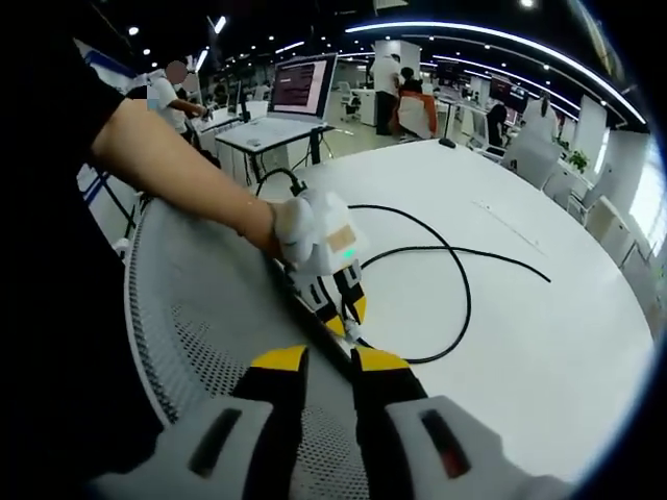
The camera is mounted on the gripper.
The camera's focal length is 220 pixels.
What's the distance from my viewpoint to the point at (396, 78), in cm? Just the number.

277.8

If you stretched a string from the point at (251, 79) straight to the point at (425, 257), how long would it be, in cm? Just the number.

549.6

Estimate the distance from the camera to the point at (327, 350). Measure in cm. Just the number.

30.2

